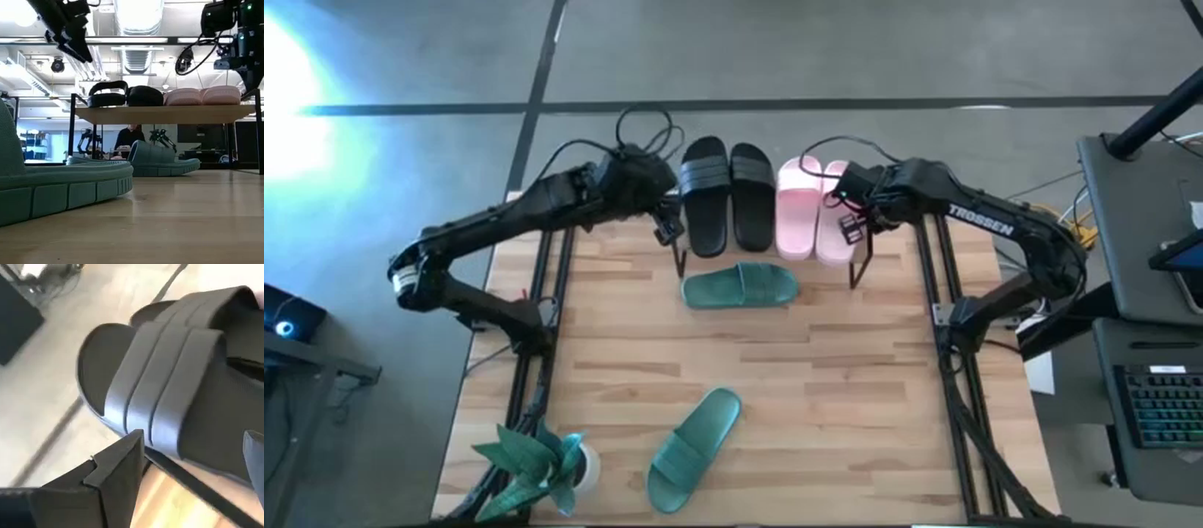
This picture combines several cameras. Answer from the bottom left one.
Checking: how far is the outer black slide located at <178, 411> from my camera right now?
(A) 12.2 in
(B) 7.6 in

B

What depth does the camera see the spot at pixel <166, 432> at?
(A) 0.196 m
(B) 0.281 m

A

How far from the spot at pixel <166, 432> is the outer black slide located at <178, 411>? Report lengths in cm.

2.0 cm.

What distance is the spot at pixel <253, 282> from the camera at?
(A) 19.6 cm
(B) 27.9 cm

B

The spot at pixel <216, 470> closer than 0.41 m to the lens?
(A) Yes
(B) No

A

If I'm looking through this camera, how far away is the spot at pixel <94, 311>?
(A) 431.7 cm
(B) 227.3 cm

B

